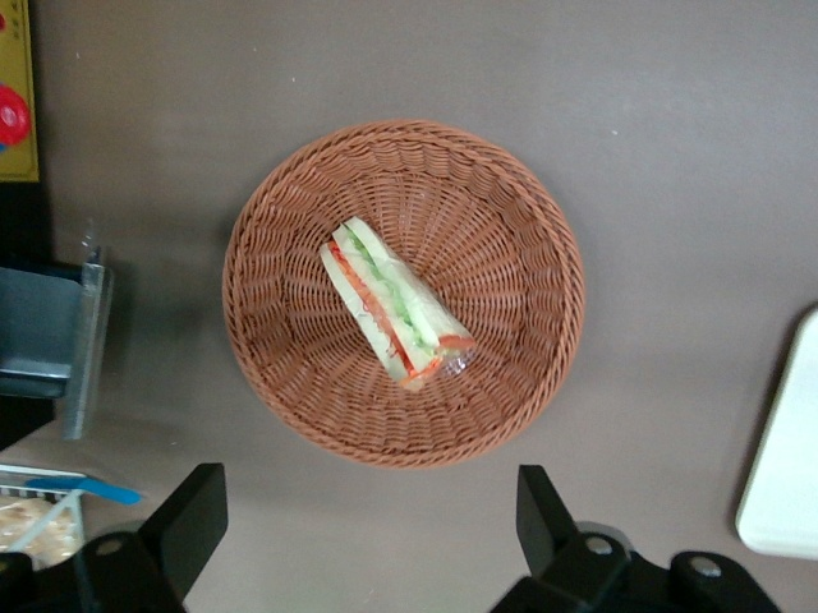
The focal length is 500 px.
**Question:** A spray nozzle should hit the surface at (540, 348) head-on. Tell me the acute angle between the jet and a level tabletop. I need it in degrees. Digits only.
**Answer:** 26

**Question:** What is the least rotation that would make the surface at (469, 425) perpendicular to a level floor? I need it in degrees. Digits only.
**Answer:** 29

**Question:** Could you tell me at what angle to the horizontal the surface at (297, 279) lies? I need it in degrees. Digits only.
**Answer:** 1

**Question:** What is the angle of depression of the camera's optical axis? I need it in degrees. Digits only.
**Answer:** 73

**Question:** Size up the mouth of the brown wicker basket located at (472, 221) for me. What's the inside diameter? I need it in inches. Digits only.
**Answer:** 10.8

